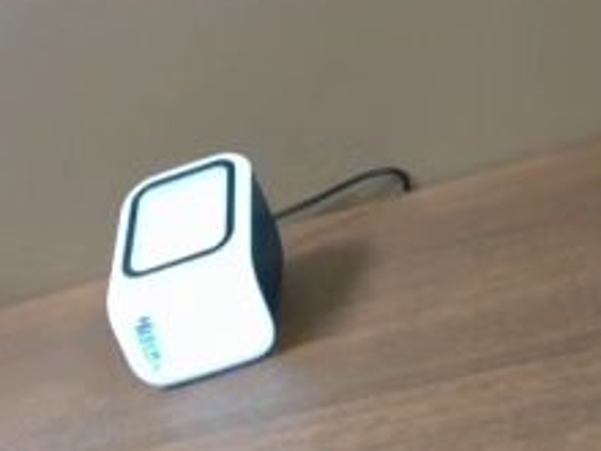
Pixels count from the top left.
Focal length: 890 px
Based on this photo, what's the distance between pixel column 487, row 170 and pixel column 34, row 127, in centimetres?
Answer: ~33.4 centimetres
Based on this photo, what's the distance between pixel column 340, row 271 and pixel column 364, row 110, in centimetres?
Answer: ~12.3 centimetres
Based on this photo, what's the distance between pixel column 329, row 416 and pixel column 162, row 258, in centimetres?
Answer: ~14.7 centimetres
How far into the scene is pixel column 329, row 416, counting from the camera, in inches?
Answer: Approximately 17.7 inches.
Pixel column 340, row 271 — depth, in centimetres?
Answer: Roughly 58.4 centimetres from the viewpoint.
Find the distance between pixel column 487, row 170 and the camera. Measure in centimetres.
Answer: Around 63.0 centimetres.
